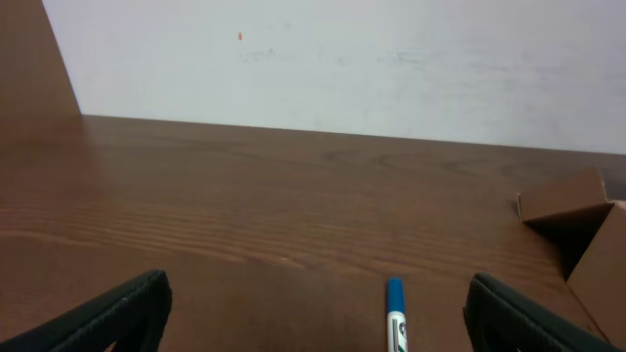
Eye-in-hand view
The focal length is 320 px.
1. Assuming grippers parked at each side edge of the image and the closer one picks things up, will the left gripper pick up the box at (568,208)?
No.
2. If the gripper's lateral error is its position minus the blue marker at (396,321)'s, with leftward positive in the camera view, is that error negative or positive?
Positive.
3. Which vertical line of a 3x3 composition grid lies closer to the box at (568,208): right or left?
Right.
